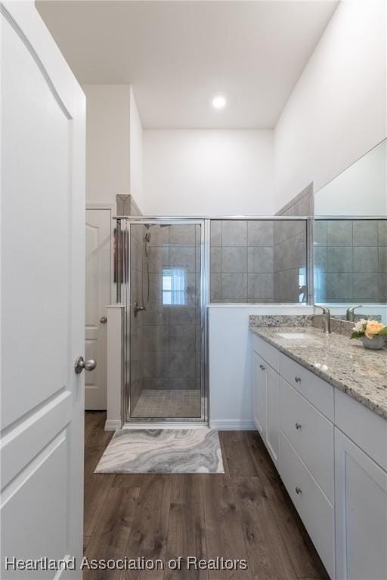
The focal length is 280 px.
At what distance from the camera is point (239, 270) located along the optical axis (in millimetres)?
3236

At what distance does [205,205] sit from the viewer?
3445 millimetres

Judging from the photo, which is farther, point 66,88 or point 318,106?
point 318,106

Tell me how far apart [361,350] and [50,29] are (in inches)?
125

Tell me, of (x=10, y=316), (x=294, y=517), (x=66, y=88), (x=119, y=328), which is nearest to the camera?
(x=10, y=316)

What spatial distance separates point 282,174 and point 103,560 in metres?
3.44

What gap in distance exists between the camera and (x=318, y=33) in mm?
2186

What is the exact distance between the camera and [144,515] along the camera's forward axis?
1.52 m

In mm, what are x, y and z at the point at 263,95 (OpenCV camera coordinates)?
(709, -1973, 2875)

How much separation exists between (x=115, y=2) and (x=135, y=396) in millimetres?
3091

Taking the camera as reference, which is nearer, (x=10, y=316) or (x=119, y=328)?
(x=10, y=316)

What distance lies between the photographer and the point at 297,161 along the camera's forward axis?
2744mm

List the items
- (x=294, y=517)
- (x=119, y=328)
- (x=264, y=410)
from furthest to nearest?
(x=119, y=328), (x=264, y=410), (x=294, y=517)

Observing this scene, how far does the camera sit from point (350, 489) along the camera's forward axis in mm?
929

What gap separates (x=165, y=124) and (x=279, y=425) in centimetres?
335

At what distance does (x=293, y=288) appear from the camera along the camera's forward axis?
277cm

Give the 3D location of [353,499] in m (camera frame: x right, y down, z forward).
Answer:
(0.51, 0.67, 0.91)

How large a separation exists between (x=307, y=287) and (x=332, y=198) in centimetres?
80

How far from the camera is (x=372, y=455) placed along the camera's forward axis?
812mm

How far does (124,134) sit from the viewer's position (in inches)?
110

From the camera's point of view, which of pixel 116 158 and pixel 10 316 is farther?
pixel 116 158

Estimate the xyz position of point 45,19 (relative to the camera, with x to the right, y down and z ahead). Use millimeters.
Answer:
(-1099, -2016, 2109)

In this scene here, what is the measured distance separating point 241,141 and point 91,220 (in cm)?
207
